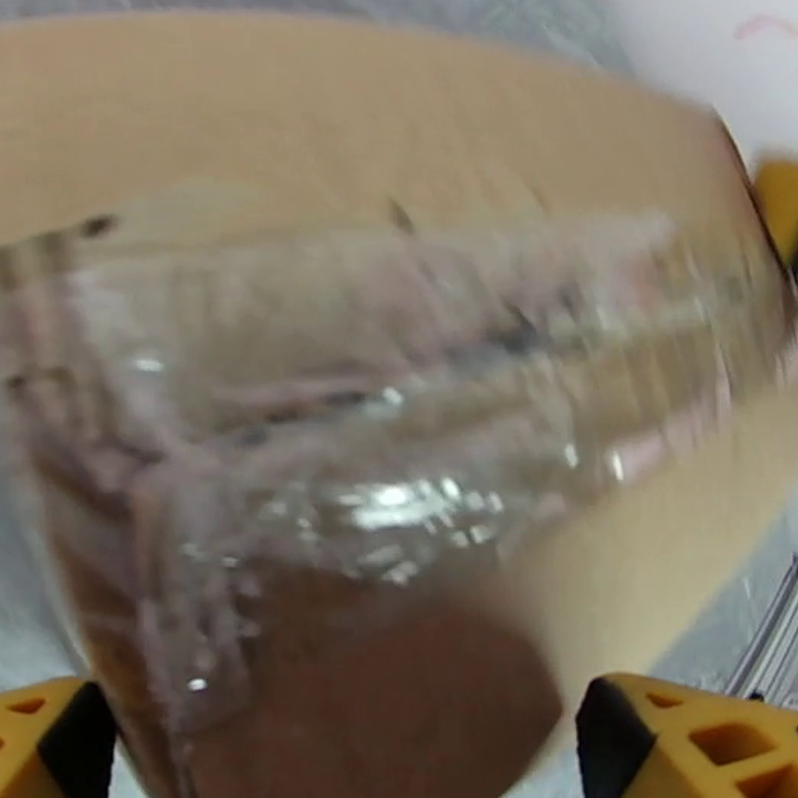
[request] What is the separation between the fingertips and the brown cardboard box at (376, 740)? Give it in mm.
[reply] 8 mm.
